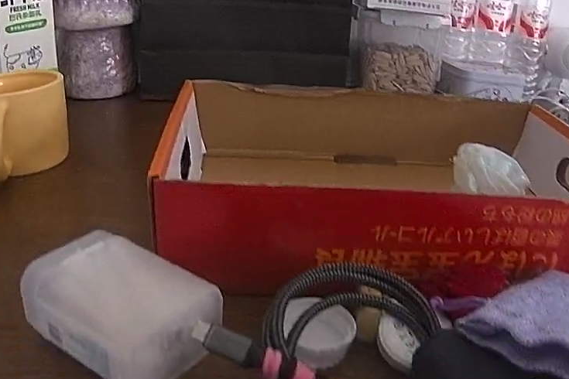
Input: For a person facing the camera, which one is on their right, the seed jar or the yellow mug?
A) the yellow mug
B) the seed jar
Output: A)
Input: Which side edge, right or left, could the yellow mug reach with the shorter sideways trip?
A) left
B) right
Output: A)
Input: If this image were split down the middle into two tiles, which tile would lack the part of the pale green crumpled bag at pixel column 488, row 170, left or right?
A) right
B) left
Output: B)
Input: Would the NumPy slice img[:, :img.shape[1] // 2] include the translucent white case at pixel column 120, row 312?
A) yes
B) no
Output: A)
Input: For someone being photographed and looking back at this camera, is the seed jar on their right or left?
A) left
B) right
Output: A)
